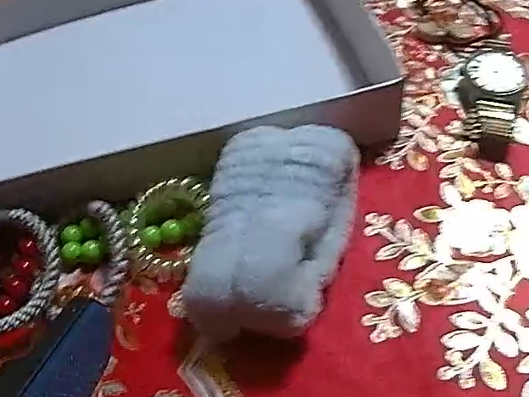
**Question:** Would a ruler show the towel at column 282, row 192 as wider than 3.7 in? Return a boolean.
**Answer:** false

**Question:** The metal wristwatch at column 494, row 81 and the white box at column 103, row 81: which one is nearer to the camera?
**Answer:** Of the metal wristwatch at column 494, row 81 and the white box at column 103, row 81, the camera is closer to the metal wristwatch.

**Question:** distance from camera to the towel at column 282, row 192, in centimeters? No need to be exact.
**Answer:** Looking through the camera, the towel at column 282, row 192 is about 18 cm away.

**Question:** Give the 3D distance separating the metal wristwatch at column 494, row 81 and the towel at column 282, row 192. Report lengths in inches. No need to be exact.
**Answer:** The vector from the metal wristwatch at column 494, row 81 to the towel at column 282, row 192 has a length of 5 in.

